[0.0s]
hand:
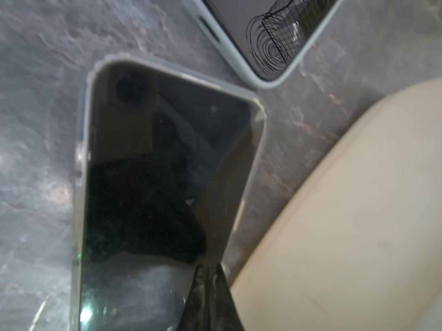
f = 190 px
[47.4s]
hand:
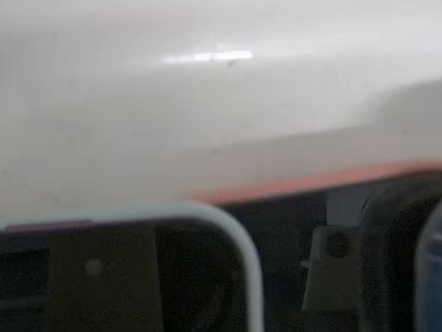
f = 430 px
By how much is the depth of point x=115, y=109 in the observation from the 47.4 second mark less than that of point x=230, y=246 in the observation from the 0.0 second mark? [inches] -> 0.9 in
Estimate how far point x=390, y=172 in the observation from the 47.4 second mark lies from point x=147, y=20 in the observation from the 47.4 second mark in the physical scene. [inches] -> 2.3 in
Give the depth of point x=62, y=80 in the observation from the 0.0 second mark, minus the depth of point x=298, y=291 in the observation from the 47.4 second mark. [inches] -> -1.4 in
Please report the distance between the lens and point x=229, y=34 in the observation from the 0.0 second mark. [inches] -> 2.7 in
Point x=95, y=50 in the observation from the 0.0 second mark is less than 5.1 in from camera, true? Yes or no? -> Yes
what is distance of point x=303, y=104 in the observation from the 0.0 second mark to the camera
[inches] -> 4.3 in
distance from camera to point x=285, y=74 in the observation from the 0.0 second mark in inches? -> 3.4 in
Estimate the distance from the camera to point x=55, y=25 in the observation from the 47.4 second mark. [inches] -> 3.7 in
